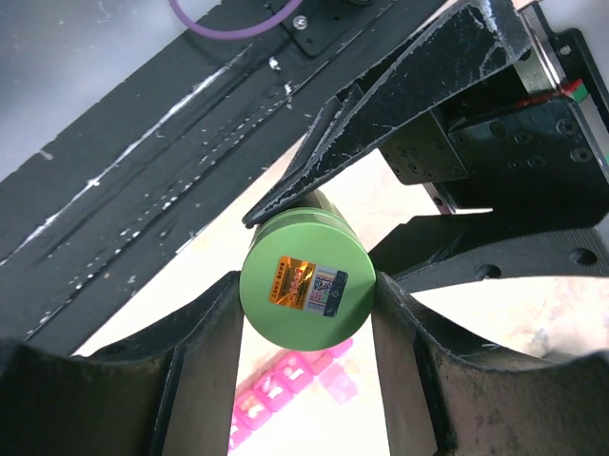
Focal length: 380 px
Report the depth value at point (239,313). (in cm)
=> 12.7
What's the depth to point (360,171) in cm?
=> 42.4
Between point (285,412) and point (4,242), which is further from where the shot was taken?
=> point (285,412)
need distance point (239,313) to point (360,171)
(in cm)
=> 32.2
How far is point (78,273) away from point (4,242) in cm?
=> 6.4
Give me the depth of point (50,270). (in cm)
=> 34.5
